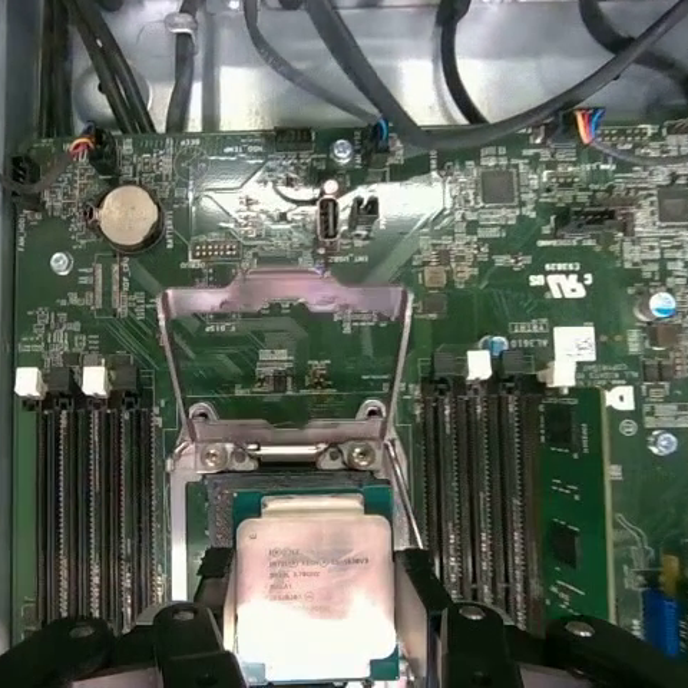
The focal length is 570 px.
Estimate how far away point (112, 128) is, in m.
0.208
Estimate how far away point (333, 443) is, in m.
0.180
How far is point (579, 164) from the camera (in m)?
0.188
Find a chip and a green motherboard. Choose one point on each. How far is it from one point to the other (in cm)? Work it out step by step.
Chip: pixel (675, 199), depth ≈ 18.6 cm
Green motherboard: pixel (551, 257), depth ≈ 18.6 cm
Offset in the image plane ≈ 4.6 cm
Depth offset = 18.6 − 18.6 = 0.0 cm
Distance = √(offset in the image plane² + depth offset²) = √(4.6² + 0.0²) = 4.6 cm
